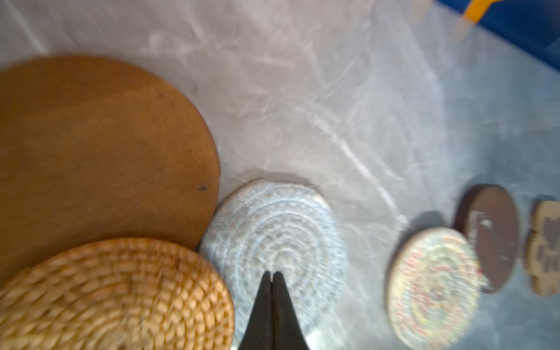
- more remote of the plain wooden disc seen at <91, 145> and pixel <196, 69>: Pixel <196, 69>.
- camera depth of the rattan round seen at <115, 296>: 93 millimeters.
- further back: pixel <355, 150> or pixel <419, 75>: Pixel <419, 75>.
- depth at the grey-blue crochet round seen at <273, 231>: 128 millimeters.
